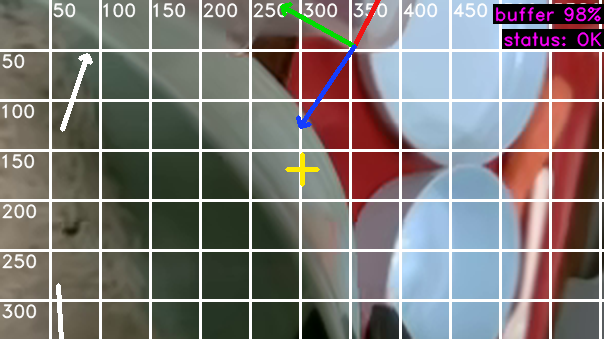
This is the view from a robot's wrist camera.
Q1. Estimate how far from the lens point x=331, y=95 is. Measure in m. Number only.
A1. 0.355

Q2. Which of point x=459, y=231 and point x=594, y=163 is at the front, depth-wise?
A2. point x=459, y=231

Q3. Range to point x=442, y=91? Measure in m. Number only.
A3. 0.411

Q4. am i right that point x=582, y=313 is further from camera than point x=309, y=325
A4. Yes.

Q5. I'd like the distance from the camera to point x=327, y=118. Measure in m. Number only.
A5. 0.356

